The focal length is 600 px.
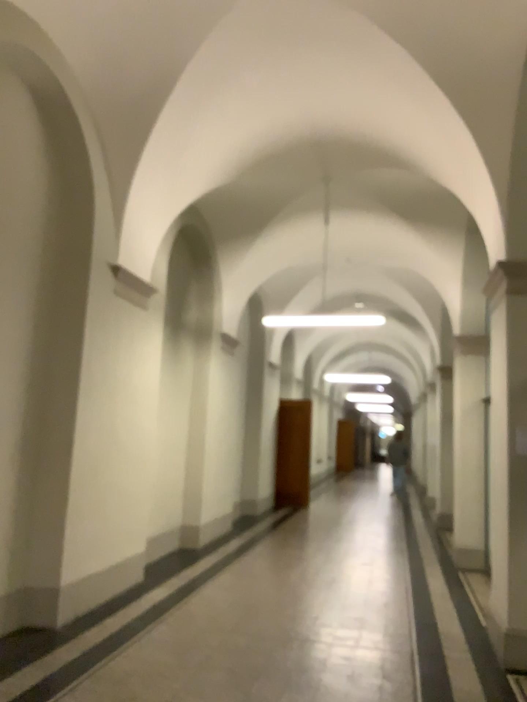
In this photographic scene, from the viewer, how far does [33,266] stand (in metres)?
4.80

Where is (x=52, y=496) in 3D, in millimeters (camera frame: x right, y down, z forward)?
(-1692, 1175, 4773)

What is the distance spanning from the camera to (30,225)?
4742 millimetres

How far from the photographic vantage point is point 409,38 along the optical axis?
14.9 feet

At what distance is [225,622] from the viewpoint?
4.91 meters

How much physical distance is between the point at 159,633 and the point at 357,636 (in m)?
1.54

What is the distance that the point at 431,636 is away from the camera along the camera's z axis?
15.4 feet

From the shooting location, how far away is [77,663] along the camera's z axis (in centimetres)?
397

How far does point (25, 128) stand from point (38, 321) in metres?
1.50

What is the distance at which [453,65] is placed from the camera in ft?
14.8

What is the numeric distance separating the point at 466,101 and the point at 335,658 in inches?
169

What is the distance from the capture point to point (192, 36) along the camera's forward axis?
4.89 metres

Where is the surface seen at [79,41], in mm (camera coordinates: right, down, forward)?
(-1388, -2312, 4496)

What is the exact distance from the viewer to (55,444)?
4828 mm

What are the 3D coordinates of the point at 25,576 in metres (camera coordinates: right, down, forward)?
(-1.84, 1.74, 4.59)
